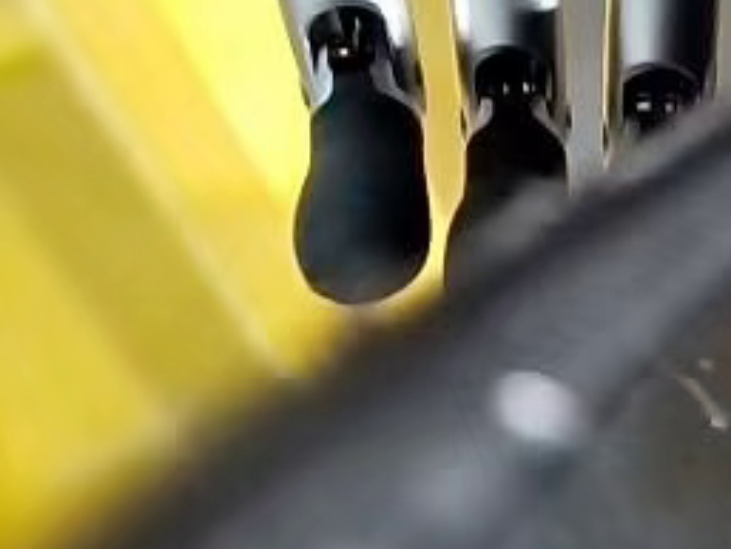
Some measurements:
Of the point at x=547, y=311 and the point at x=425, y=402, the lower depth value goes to the point at x=547, y=311.
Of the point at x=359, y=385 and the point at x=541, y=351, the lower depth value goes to the point at x=541, y=351.
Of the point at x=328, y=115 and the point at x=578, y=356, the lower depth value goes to the point at x=578, y=356.
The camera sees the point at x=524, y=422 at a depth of 12.2 cm.
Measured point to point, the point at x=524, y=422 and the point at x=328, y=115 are 5.2 cm apart.
